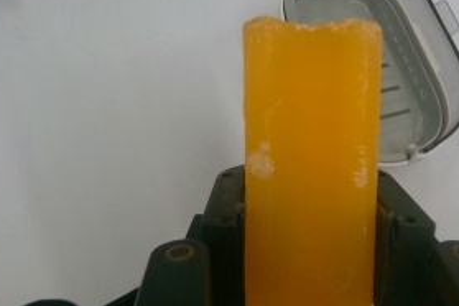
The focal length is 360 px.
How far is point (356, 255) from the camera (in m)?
0.081
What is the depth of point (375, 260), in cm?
8.2
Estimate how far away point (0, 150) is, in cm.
23.0
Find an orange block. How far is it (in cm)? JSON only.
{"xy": [311, 63], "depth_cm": 7.5}
